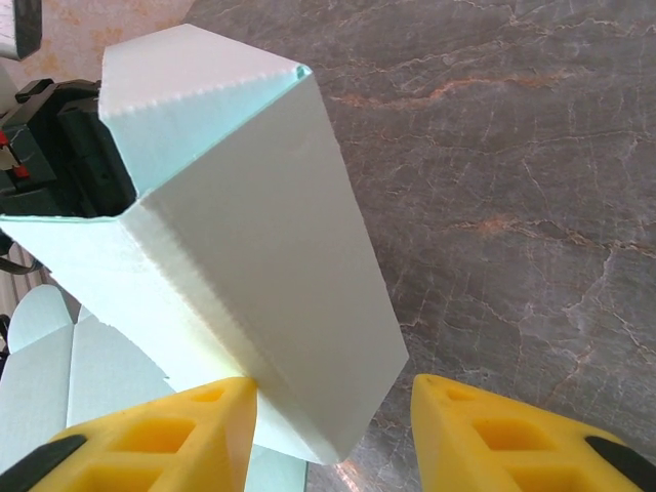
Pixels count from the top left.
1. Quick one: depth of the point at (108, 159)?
Approximately 184 millimetres.
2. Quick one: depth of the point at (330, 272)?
Approximately 97 millimetres.
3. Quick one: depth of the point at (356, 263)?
Approximately 103 millimetres.
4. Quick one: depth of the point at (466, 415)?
Approximately 71 millimetres.
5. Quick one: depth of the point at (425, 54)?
Approximately 308 millimetres.
